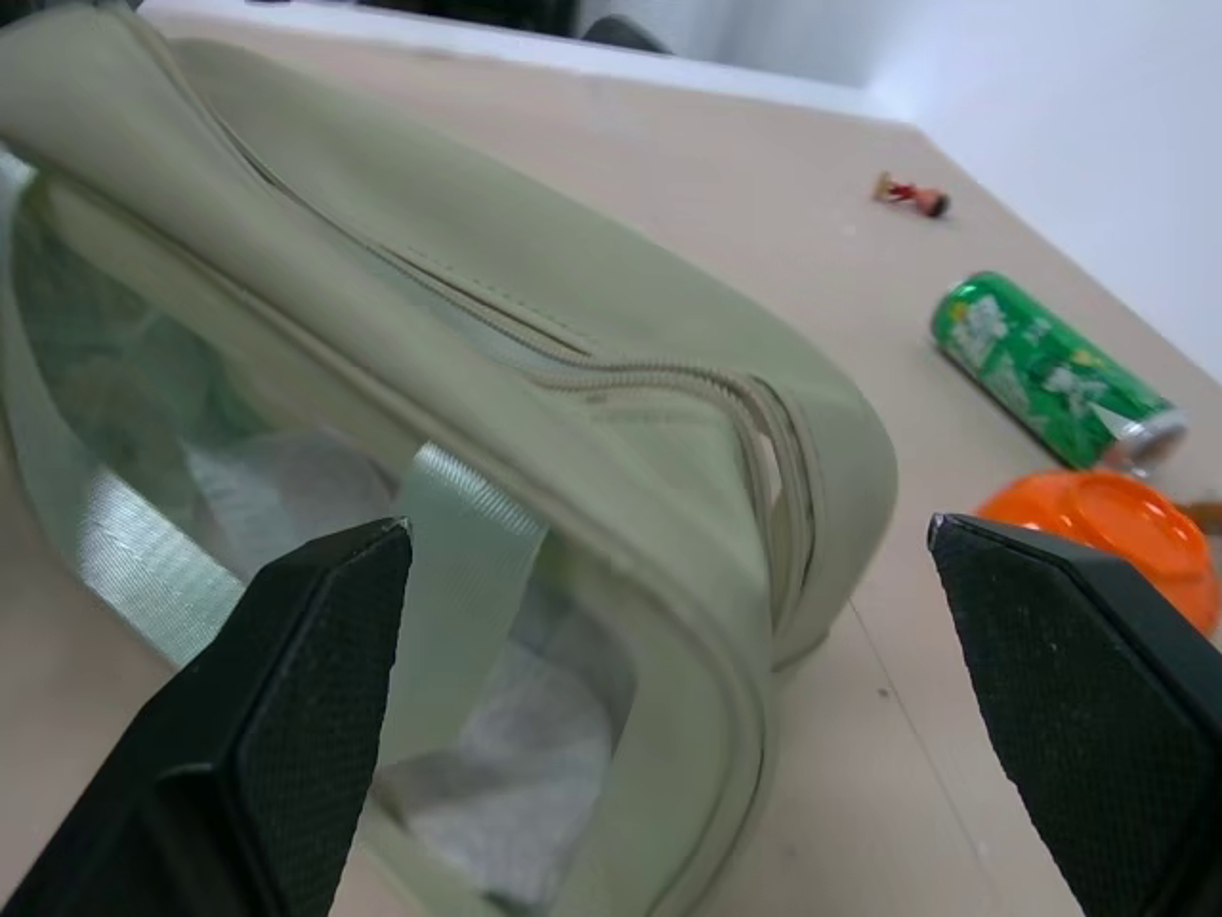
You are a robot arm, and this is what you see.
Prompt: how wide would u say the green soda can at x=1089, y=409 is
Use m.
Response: Maybe 0.056 metres.

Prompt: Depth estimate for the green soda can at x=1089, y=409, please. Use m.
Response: Approximately 0.401 metres.

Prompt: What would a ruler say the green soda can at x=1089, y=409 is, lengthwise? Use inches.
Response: I'd guess 5.8 inches.

